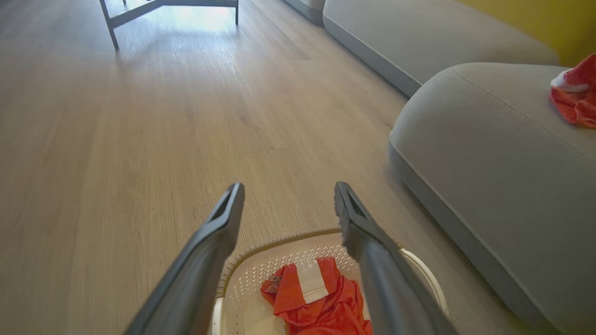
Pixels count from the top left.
Q1. Compute the depth of point x=223, y=24 in camera coordinates.
A1. 133 cm

Q2. What is the depth value of point x=55, y=244?
A2. 43 cm

Q3. In the actual world, point x=55, y=244 is how far from point x=359, y=101?
A3. 103 cm

Q4. Point x=527, y=94 or point x=385, y=35, farther from camera?
A4. point x=385, y=35

Q5. nearer the camera? point x=74, y=123 or point x=88, y=282
A5. point x=88, y=282

